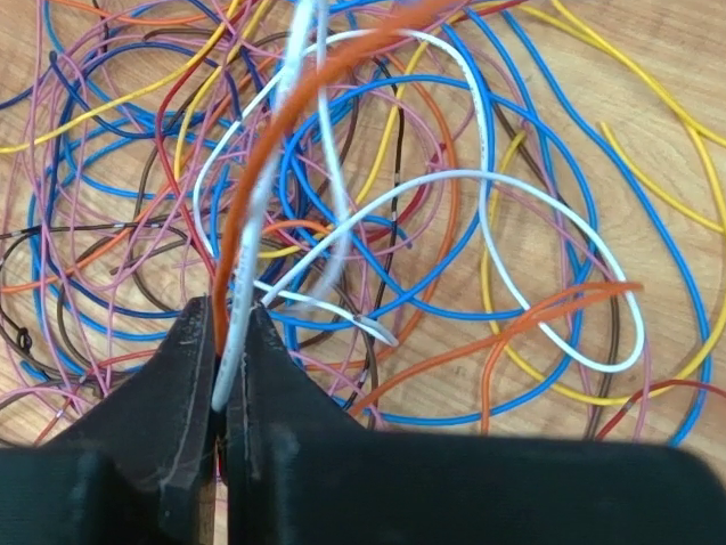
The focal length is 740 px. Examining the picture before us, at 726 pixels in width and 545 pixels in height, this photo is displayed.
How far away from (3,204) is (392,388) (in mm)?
151

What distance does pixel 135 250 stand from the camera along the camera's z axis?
0.787 feet

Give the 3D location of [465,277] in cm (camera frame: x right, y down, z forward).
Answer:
(3.0, 0.1, 23.2)

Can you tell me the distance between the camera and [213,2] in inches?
9.66

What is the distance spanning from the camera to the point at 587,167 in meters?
0.240

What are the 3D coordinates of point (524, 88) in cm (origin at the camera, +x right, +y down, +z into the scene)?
(4.8, -5.7, 23.7)

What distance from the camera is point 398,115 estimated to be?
0.796 feet

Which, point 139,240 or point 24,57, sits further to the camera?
point 24,57

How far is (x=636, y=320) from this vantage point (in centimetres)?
22.3

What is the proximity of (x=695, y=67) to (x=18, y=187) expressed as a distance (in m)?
0.228

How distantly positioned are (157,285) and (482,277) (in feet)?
0.336

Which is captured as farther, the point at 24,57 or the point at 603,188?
the point at 24,57

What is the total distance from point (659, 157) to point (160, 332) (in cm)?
17.7

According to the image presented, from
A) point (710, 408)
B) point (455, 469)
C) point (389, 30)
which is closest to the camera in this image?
point (455, 469)

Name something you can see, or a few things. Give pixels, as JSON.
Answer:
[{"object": "white wire", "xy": [319, 34]}]

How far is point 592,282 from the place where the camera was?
227 mm

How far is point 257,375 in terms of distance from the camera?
99 mm

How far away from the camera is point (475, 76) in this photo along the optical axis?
23.9cm
